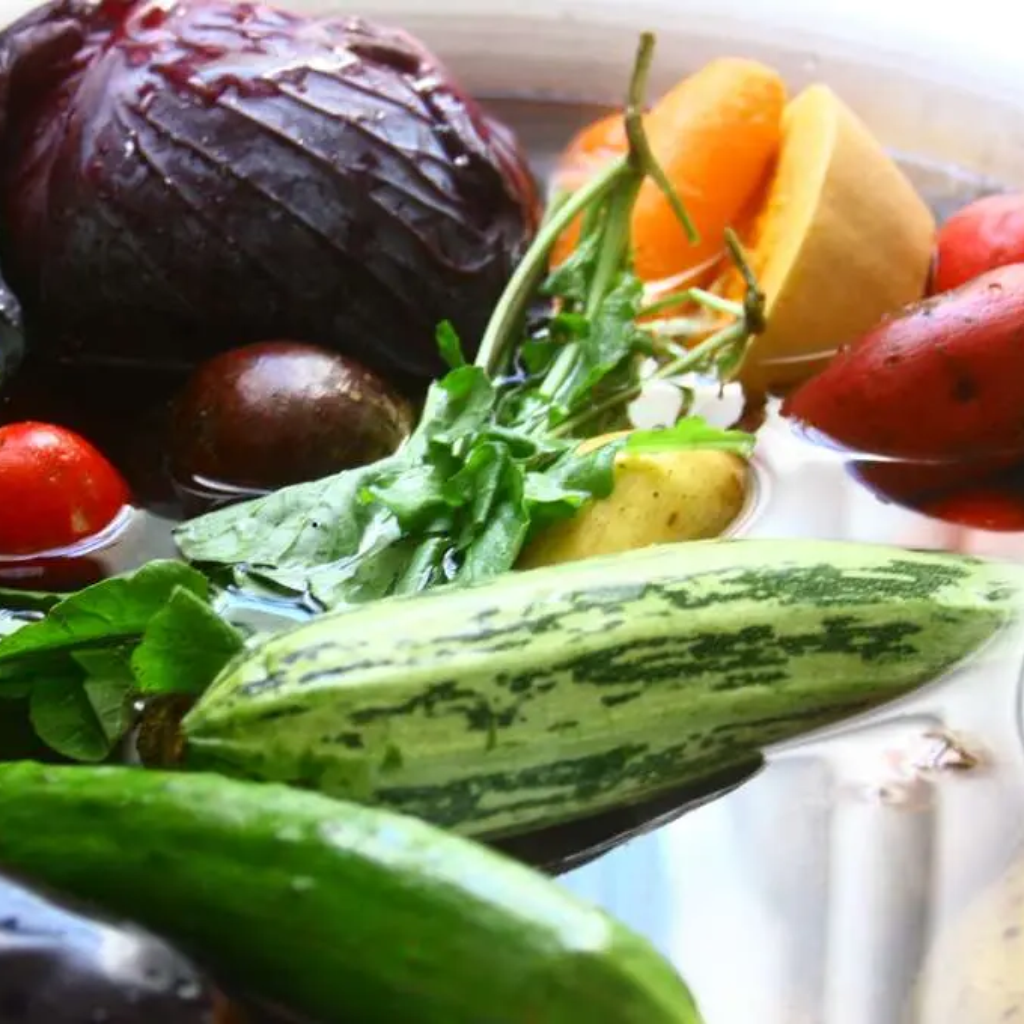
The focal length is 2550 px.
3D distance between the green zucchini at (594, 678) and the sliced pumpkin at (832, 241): 21.5 cm
